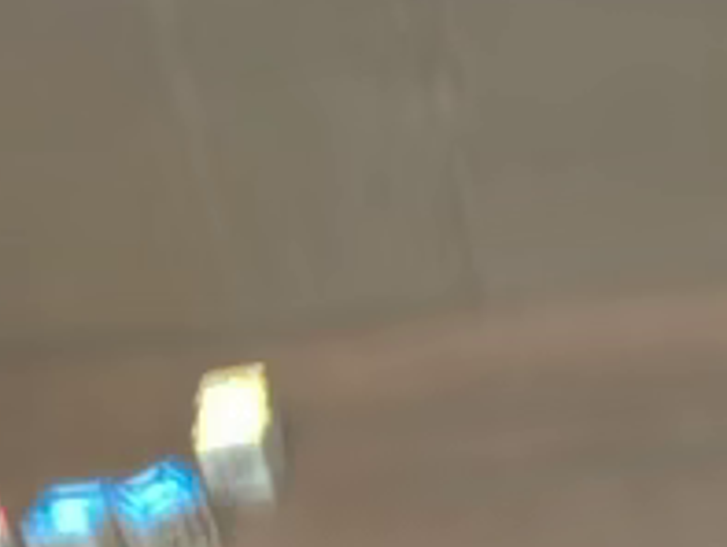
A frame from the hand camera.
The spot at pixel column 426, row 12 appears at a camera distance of 0.599m.
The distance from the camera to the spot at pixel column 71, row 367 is 0.721m.
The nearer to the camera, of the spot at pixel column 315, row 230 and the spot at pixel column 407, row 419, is the spot at pixel column 407, row 419.
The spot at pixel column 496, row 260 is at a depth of 0.641m.
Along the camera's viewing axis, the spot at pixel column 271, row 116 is 0.647m out.
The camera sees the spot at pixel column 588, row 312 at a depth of 0.620m.
